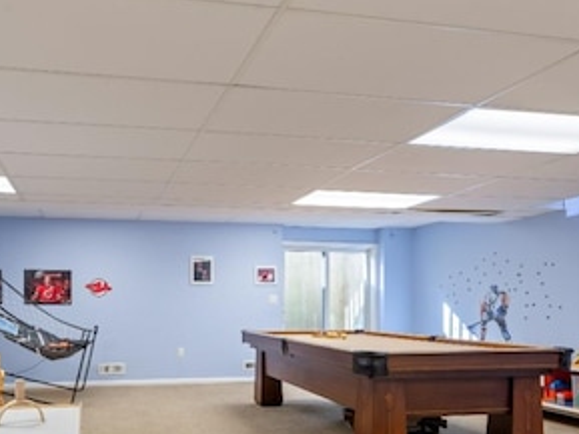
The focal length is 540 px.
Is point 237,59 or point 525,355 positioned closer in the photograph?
point 237,59

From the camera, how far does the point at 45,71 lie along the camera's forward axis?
2.51 meters

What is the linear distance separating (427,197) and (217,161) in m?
2.62

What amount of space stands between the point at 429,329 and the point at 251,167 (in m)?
5.43

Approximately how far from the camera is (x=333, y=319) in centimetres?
939

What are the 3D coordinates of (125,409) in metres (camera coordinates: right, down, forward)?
(-1.83, 2.14, 5.57)

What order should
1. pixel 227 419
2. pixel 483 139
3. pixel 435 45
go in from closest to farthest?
1. pixel 435 45
2. pixel 483 139
3. pixel 227 419

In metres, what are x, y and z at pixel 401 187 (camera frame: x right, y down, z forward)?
(0.99, -0.24, 5.44)

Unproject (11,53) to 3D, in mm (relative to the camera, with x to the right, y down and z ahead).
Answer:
(-1229, -718, 2311)

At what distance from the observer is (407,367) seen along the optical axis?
12.8 feet

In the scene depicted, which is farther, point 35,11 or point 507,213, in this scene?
point 507,213

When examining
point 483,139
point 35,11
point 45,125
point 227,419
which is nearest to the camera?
point 35,11

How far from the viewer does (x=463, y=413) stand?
4145 mm

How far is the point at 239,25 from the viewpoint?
2.23m

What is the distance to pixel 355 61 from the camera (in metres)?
2.63

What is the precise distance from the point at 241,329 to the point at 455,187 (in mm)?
3895

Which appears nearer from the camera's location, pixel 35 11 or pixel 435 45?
pixel 35 11

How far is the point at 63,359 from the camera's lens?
6606 millimetres

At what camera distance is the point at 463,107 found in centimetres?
331

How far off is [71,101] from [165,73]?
2.14ft

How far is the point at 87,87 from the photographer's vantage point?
2.72 metres

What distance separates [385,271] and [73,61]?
7.35m

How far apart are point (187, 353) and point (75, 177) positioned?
12.6 feet
